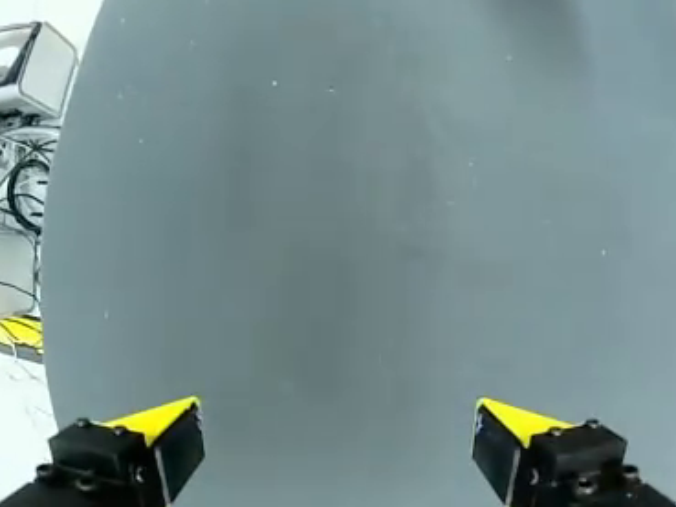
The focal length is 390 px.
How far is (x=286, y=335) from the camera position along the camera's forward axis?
0.237 meters

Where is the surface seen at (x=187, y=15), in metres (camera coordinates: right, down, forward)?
(-0.112, -0.179, 0.233)

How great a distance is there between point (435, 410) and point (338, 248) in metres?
0.130

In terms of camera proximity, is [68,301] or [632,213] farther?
[632,213]

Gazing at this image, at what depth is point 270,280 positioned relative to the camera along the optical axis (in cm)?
23.6

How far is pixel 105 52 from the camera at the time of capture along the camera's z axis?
0.746 ft

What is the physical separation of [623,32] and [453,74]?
236 millimetres

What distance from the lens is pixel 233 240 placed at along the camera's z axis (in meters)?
0.235

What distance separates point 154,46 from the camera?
231 millimetres

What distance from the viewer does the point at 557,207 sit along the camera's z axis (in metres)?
0.253

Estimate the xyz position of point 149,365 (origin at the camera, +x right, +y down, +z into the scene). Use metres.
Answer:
(-0.127, 0.075, 0.229)

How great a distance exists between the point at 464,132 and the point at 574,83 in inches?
5.01

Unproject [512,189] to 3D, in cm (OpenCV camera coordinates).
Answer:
(12.3, -4.5, 24.9)

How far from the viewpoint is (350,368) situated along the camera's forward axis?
0.786 feet

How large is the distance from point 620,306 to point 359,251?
22.8 centimetres

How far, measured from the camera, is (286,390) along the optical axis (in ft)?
0.776

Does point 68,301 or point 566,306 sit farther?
point 566,306

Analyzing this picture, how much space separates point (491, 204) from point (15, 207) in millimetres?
1164

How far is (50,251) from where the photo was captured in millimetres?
224

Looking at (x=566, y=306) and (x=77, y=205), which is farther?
(x=566, y=306)

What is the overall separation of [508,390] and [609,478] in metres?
0.216
